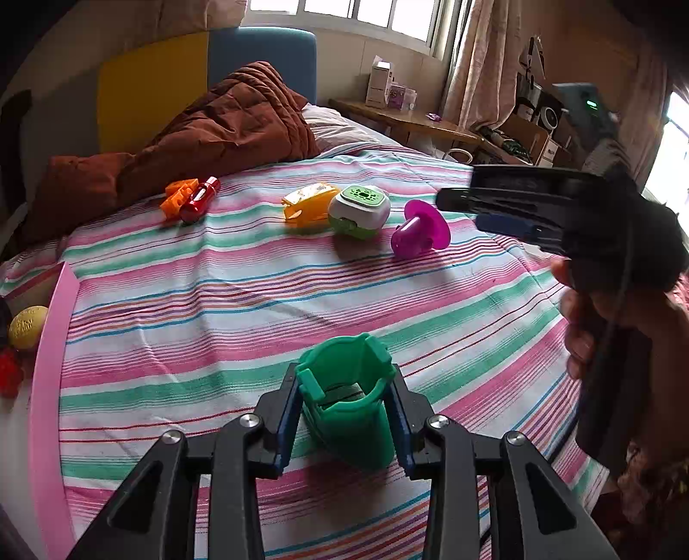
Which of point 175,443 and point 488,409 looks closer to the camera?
point 175,443

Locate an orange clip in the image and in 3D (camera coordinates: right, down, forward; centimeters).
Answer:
(174,202), at (-17.6, -10.4, 22.3)

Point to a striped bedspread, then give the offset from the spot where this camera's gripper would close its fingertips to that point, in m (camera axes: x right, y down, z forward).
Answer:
[224,275], offset (-0.092, -0.054, 0.062)

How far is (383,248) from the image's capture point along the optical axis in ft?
0.801

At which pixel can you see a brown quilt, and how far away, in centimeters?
(206, 133), 27.5 centimeters

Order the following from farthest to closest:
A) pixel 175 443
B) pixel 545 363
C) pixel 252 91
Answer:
pixel 252 91, pixel 545 363, pixel 175 443

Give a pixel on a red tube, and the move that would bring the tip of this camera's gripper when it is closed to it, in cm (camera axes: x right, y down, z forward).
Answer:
(200,198), offset (-14.8, -14.2, 10.3)

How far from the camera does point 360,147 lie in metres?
0.438

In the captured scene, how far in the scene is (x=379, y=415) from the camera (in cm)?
11.2

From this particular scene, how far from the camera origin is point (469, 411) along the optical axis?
142mm

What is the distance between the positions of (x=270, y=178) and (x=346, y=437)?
315 millimetres

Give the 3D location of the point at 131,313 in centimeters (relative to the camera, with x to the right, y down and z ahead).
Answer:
(-15.9, 0.9, 15.2)

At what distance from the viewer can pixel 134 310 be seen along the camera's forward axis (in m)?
0.156

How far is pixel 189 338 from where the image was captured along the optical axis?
15.2cm

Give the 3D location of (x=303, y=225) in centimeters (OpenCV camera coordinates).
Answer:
(-3.8, -7.4, 25.1)

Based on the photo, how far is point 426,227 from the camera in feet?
0.740

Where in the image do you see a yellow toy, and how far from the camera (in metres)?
(308, 202), 0.239 metres

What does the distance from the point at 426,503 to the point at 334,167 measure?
40.0 cm

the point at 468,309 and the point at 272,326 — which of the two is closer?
the point at 272,326

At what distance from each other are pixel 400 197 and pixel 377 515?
0.336 metres

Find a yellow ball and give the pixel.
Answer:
(27, 325)

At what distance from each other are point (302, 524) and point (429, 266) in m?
0.224

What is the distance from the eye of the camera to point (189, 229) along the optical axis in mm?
227
